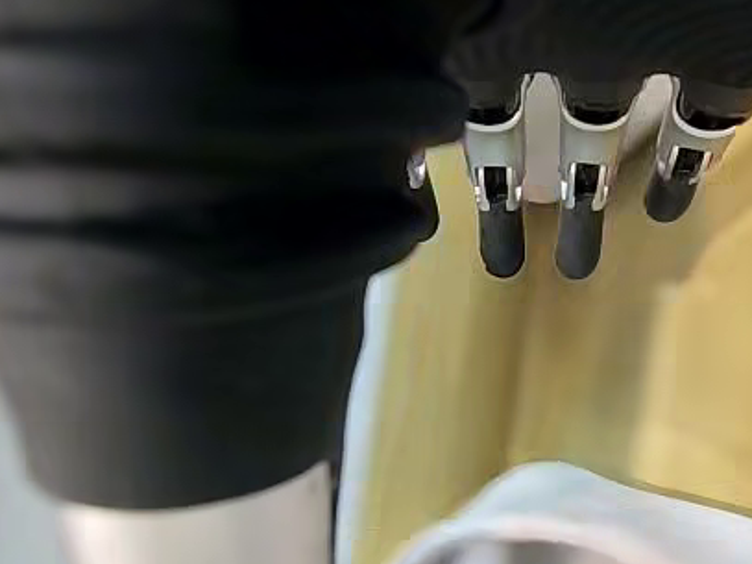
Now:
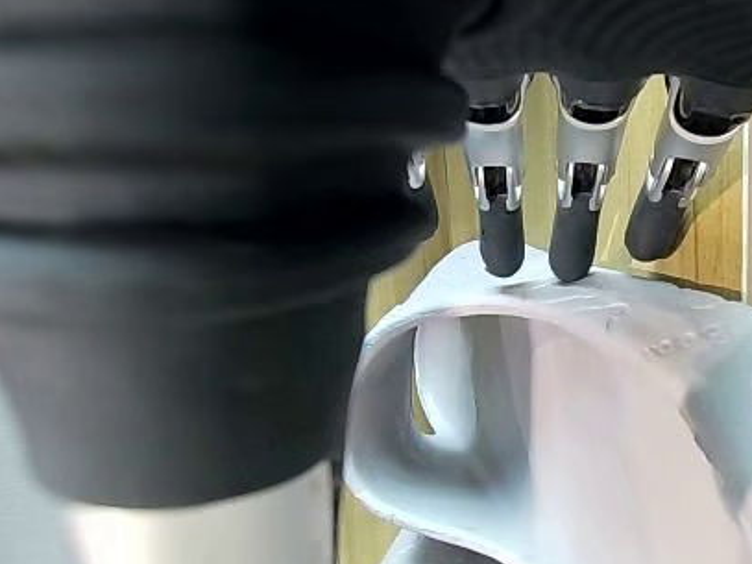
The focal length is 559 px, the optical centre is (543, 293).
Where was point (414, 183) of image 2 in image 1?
on the gripper
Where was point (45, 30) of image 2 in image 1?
on the gripper
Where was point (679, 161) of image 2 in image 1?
on the gripper
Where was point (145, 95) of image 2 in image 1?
on the gripper
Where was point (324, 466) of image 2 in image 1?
on the gripper
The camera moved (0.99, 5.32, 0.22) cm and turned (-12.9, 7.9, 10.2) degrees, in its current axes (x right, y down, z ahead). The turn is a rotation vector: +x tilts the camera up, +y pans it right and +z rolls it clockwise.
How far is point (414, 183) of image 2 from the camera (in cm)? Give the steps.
Same point in image 1: it moves with the camera, so can't triangulate
Estimated depth: about 6.0 cm
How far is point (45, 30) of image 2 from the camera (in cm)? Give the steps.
Same point in image 1: it moves with the camera, so can't triangulate
Estimated depth: about 3.5 cm
